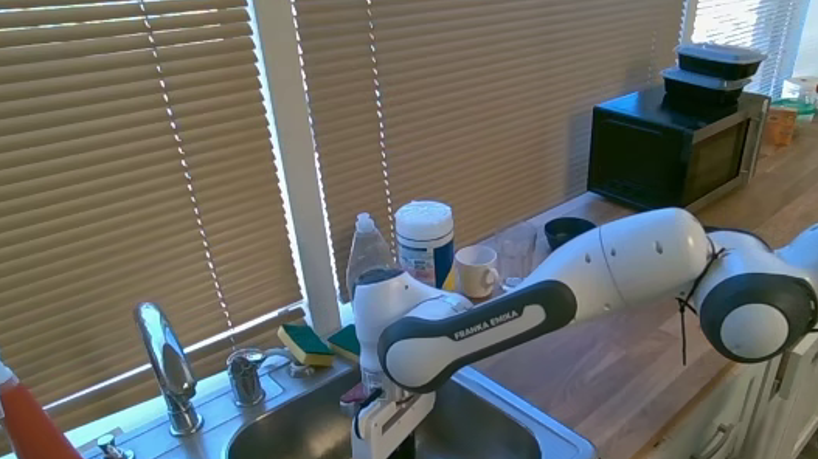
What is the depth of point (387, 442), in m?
0.888
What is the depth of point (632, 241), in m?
0.732
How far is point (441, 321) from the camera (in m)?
0.771
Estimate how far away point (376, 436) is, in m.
0.859
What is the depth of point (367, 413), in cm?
86.1
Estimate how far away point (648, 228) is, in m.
0.731
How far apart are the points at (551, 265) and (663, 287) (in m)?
0.136
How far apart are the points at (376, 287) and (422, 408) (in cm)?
24.2
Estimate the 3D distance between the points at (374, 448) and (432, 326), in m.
0.217
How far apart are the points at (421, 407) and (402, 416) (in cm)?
6.0
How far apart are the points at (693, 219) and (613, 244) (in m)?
0.096
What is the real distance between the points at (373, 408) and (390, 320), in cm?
12.9
